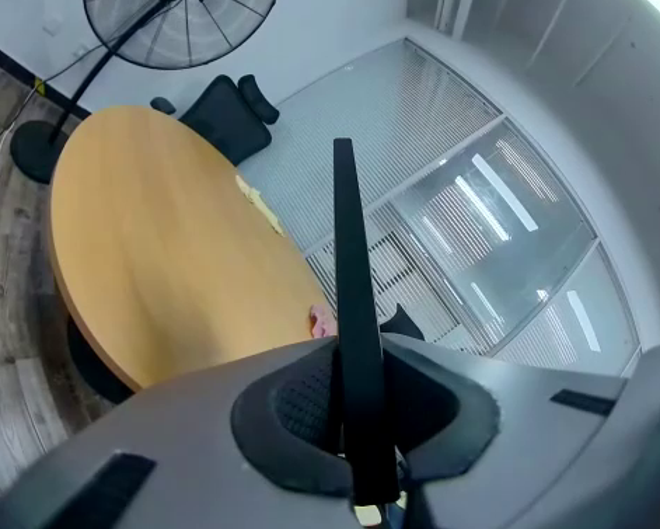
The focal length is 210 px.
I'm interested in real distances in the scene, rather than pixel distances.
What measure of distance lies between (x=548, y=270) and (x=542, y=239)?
0.197 m

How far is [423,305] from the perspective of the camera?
1087 millimetres

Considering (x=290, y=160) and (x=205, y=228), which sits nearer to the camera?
(x=205, y=228)

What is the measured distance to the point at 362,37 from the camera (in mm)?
1080

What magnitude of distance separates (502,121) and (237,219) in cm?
171.4

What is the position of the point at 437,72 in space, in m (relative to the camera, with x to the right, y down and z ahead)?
(0.788, -1.437, 1.065)

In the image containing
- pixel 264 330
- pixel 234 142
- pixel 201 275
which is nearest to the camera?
pixel 201 275

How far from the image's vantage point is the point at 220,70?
967 mm

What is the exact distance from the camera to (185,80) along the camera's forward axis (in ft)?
3.013

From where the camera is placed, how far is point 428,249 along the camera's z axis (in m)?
1.090

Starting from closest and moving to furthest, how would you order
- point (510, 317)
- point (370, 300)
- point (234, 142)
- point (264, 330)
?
point (370, 300) → point (264, 330) → point (510, 317) → point (234, 142)

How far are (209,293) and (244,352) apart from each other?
121 mm

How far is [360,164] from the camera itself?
116.0 cm

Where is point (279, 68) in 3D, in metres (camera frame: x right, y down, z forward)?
(-0.403, -1.351, 1.103)

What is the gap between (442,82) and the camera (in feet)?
3.469

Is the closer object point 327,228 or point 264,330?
point 264,330

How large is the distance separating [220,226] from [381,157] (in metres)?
1.009

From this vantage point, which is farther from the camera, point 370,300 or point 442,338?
point 442,338

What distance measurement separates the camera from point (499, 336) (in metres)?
0.976

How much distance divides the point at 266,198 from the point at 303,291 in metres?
0.749

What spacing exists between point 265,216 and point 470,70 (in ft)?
6.057

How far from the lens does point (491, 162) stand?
1001 mm

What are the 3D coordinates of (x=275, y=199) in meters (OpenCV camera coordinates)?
(-0.345, -0.392, 1.262)
